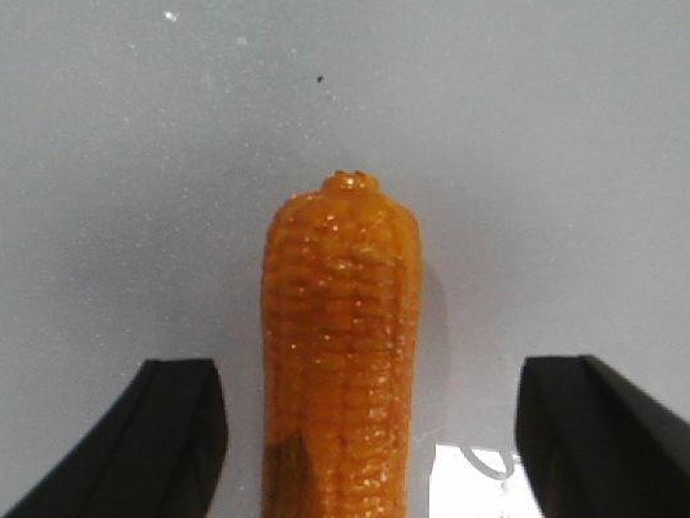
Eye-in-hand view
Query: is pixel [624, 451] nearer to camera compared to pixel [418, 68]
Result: Yes.
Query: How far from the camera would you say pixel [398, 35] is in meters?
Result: 0.208
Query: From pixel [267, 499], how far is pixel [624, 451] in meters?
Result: 0.104
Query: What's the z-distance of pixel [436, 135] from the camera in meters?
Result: 0.206
